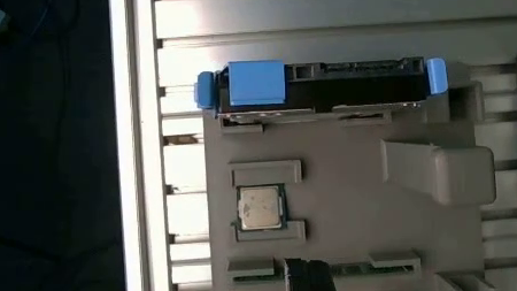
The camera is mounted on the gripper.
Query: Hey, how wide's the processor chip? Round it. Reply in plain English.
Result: The true width of the processor chip is 0.03 metres.
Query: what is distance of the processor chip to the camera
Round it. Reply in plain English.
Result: As far as I can tell, the processor chip is 0.35 metres from the camera.
